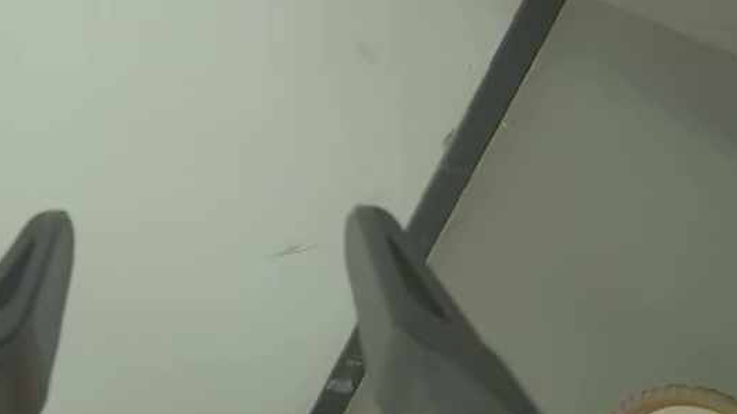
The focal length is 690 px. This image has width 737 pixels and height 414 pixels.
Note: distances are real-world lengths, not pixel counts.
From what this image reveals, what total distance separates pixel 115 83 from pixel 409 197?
0.405 m

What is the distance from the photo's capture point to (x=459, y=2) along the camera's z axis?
0.845 metres

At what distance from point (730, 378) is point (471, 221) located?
37.9cm

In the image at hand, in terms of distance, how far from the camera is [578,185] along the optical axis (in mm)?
796

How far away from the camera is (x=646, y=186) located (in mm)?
723

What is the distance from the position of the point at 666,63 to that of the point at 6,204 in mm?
712

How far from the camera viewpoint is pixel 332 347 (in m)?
1.029

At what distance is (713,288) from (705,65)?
0.202 meters

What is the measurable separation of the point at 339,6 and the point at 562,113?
0.275 m

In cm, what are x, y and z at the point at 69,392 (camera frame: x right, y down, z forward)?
(-42.6, 27.1, 92.1)

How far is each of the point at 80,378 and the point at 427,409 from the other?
0.957 m

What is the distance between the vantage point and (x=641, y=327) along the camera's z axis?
2.248 feet

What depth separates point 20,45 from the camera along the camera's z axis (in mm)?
688

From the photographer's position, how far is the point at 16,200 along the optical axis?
2.477 ft

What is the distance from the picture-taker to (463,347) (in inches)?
3.40

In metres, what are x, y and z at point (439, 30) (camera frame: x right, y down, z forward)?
(0.078, -0.203, 0.853)

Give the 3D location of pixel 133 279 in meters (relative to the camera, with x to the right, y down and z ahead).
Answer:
(-0.304, 0.093, 0.871)

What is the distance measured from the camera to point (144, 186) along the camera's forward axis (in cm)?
81.6
